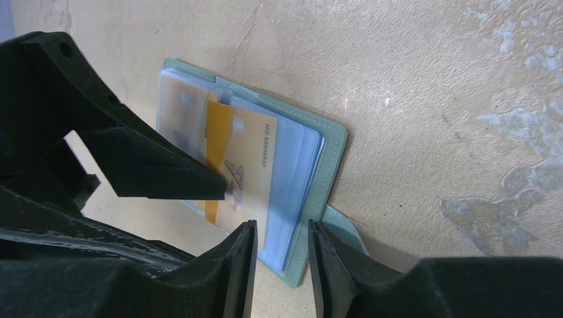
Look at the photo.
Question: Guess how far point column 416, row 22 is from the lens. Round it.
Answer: 11 cm

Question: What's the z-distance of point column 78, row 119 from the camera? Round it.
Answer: 16 cm

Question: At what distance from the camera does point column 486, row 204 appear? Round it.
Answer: 11 cm

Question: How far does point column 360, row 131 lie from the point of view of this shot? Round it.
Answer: 13 cm

